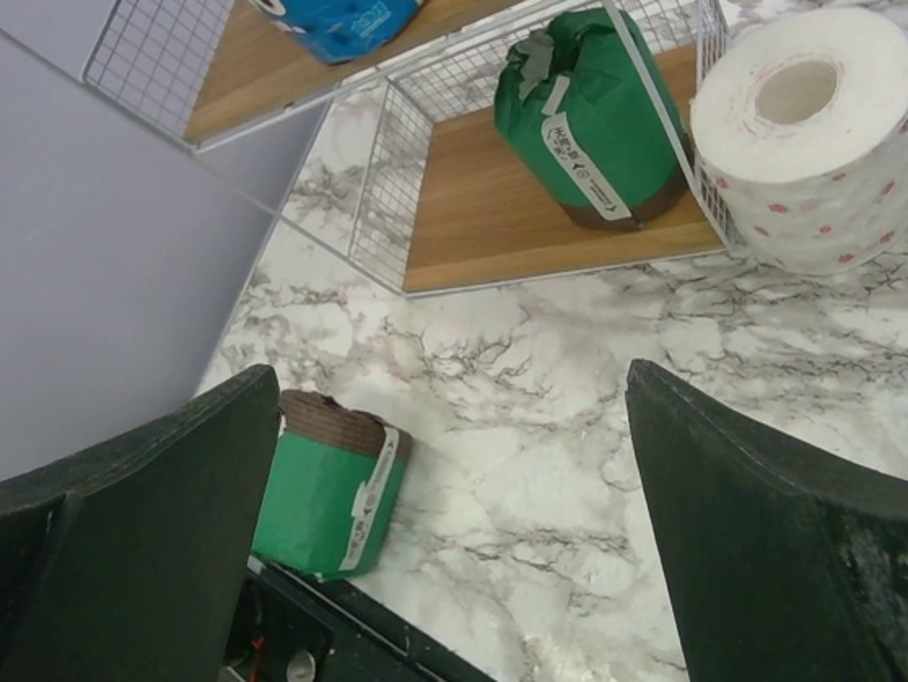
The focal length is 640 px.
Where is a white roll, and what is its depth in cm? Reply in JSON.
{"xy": [806, 121], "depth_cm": 32.8}
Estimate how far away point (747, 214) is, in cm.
37.3
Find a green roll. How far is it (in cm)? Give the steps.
Pixel: (339, 461)
Endpoints: (303, 572), (349, 411)
Size in pixels = √((349 - 303)² + (572 - 411)²) = 167 px
Real size ≈ 11.5 cm
Distance = focal length × real size / size in pixels = 640 × 11.5 / 167 = 44.1 cm
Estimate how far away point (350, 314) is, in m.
0.65
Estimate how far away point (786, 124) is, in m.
0.35
